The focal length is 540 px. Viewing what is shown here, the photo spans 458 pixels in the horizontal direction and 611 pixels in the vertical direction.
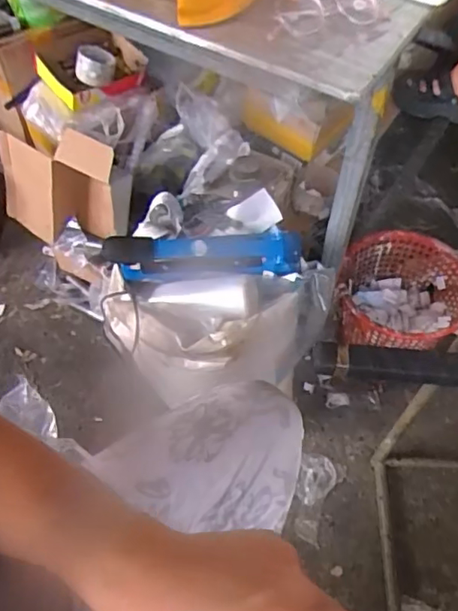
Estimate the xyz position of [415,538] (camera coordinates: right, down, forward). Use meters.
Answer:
(0.379, 0.473, 1.016)

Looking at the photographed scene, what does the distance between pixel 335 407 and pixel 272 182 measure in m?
0.50

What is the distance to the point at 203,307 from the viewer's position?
856 mm

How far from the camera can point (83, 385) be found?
128.2 cm

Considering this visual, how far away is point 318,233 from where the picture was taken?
1384 mm

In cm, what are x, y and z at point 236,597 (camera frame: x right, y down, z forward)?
(0.4, 13.2, 22.5)

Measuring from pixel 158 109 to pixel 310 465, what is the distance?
0.89m

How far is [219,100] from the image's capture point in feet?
4.76

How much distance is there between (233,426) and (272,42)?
1.199 ft

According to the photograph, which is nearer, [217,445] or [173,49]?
[217,445]

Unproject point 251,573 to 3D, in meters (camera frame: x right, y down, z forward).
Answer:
(0.011, 0.127, 0.237)

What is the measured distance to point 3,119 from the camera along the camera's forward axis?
1.36m

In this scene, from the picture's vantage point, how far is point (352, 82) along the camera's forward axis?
528 mm

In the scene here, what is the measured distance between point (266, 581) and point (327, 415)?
0.97m

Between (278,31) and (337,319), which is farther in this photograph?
(337,319)

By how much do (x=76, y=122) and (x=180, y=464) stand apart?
979 millimetres

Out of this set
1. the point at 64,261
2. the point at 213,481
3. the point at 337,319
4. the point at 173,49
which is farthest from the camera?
the point at 64,261

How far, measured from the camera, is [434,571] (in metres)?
0.97

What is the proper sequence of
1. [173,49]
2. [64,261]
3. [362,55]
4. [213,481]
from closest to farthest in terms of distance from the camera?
[213,481], [362,55], [173,49], [64,261]

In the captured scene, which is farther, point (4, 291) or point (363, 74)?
point (4, 291)

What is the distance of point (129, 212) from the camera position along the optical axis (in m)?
1.33

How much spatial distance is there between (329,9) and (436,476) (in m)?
0.88

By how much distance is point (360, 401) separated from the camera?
47.53 inches
